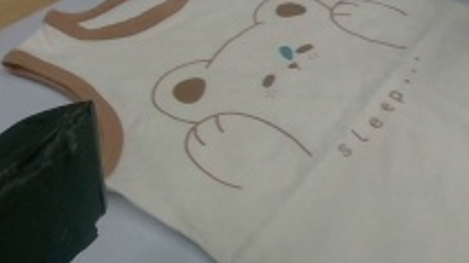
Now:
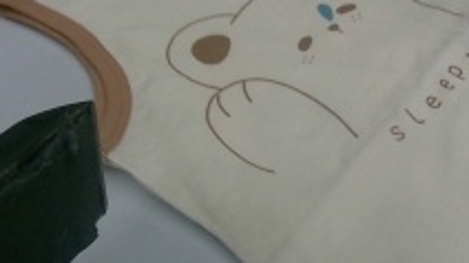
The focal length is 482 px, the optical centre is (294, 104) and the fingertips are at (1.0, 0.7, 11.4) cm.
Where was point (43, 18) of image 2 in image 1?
[47, 74]
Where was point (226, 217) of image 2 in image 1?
[201, 225]
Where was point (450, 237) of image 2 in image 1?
[386, 232]
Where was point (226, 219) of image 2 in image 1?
[202, 227]
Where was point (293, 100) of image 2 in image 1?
[257, 129]
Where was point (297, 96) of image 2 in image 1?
[261, 125]
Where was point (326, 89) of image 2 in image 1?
[285, 118]
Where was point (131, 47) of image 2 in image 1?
[122, 93]
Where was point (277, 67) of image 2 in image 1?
[245, 102]
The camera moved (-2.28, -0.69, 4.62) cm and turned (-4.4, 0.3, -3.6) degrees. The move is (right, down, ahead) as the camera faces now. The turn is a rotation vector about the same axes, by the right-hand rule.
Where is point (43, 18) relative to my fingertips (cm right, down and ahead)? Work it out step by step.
In image 1: (47, 74)
Lens distortion: small
Without the rotation = (47, 74) rotated by (4.4, -0.3, 3.6) degrees = (45, 21)
Parallax in y = 21 - 18 = 3 px, too small to triangulate
Depth: about 26.8 cm
Right of the camera = (x - centre x) * depth / focal length = (43 - 294) * 26.8 / 482 = -14.0 cm
Down from the camera = (y - centre y) * depth / focal length = (18 - 104) * 26.8 / 482 = -4.8 cm
Offset = (right, down, depth) - fingertips = (-14.0, -4.8, 26.8) - (1.0, 0.7, 11.4) = (-15.0, -5.5, 15.4) cm
Between the fingers? no
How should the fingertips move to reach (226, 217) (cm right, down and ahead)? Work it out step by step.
In image 1: (201, 225)
Lens distortion: small
Without the rotation = (201, 225) rotated by (4.4, -0.3, 3.6) degrees = (194, 180)
Parallax in y = 180 - 217 = -37 px
Pixels from centre = 180 - 104 = 76 px
Depth = (focal length * move down - pixels from centre * move ahead) / parallax = (482 * (-0.69) - 76 * 4.62) / (-37) = (-332.58 - 351.12) / (-37) = -683.7 / (-37) = 18.5 cm
Right of the camera = (x - centre x) * depth / focal length = (226 - 294) * 18.5 / 482 = -2.6 cm
Down from the camera = (y - centre y) * depth / focal length = (217 - 104) * 18.5 / 482 = 4.3 cm
Offset = (right, down, depth) - fingertips = (-2.6, 4.3, 18.5) - (1.0, 0.7, 11.4) = (-3.6, 3.6, 7.1) cm
Between the fingers? no
